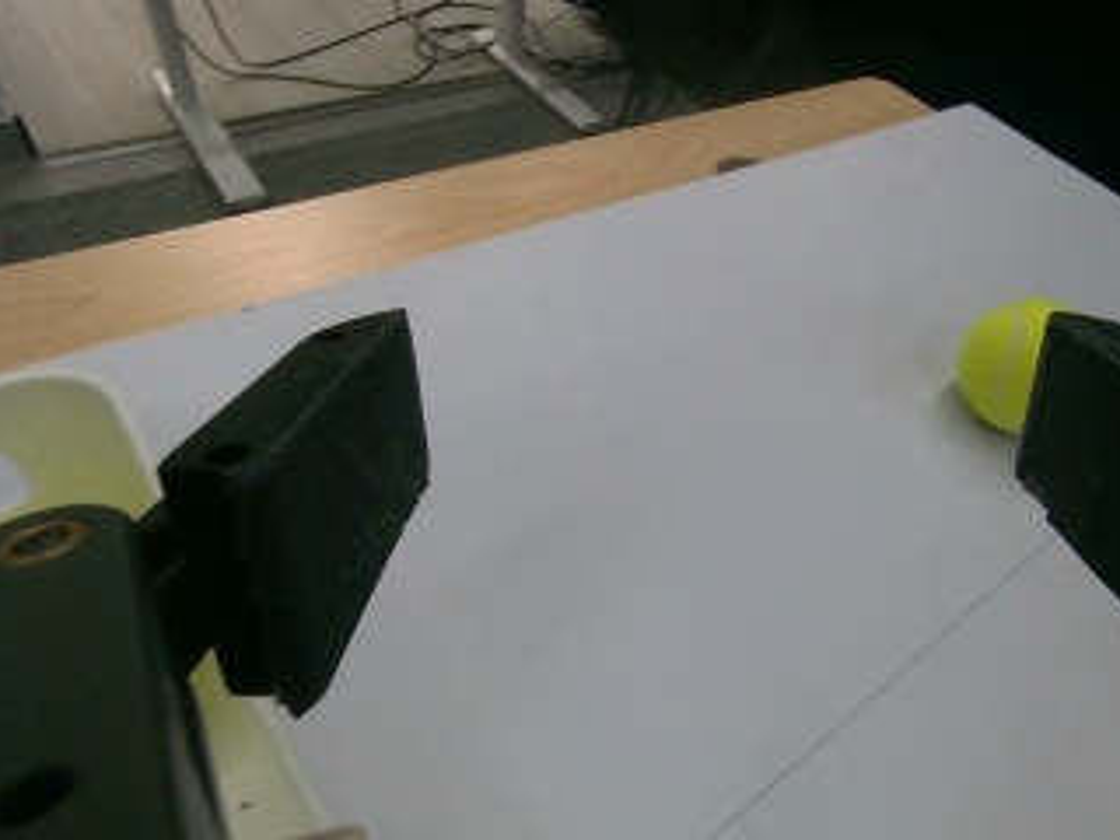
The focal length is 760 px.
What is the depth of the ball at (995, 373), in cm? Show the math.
Real size ≈ 6.0 cm
Edges: (980, 417), (1023, 298)
Apparent size = √((1023 − 980)² + (417 − 298)²) = 127 px
Depth = focal length × real size / apparent size = 760 × 6.0 / 127 = 35.9 cm
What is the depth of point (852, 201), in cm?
52.6
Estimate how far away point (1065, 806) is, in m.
0.266
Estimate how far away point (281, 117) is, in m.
1.760
